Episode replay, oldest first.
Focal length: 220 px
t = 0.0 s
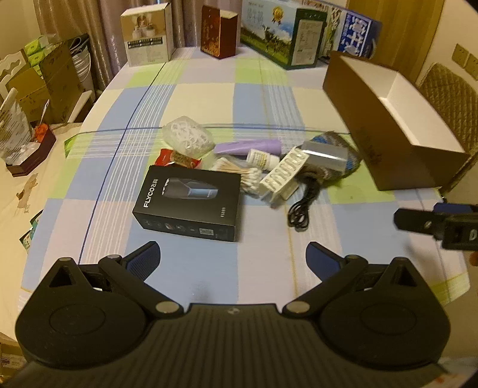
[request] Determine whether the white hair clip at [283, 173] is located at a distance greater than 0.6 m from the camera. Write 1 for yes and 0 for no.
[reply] 0
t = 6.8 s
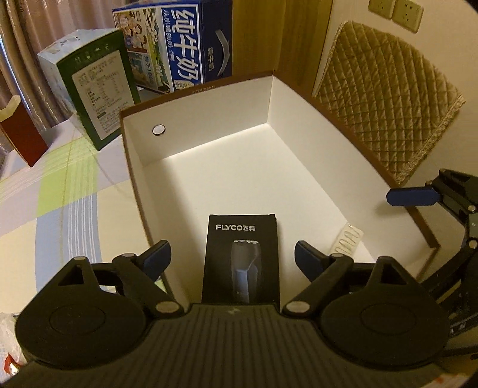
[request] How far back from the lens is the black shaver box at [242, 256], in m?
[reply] ~0.22 m.
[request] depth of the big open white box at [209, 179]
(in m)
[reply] ~0.33 m.
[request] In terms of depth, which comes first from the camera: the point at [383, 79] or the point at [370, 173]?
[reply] The point at [370, 173].
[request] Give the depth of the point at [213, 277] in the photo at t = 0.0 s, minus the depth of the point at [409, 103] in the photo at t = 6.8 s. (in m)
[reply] -0.15 m.
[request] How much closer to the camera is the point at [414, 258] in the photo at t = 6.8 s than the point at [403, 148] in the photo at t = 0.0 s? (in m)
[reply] 0.08 m.
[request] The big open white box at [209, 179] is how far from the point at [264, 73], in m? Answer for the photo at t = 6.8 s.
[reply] ~0.19 m.
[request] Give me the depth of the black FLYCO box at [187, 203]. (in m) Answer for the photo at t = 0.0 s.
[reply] ~0.26 m.
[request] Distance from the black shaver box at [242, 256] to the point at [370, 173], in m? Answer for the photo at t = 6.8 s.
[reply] ~0.17 m.
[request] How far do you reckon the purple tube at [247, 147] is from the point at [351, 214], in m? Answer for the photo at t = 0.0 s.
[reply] ~0.20 m.
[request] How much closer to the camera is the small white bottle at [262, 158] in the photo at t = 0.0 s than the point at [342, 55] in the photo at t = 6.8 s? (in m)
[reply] 0.18 m.
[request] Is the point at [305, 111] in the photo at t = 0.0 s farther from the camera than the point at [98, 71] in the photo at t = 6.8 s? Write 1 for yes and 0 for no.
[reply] 1
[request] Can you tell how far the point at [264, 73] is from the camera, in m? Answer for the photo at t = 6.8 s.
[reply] ~0.31 m.
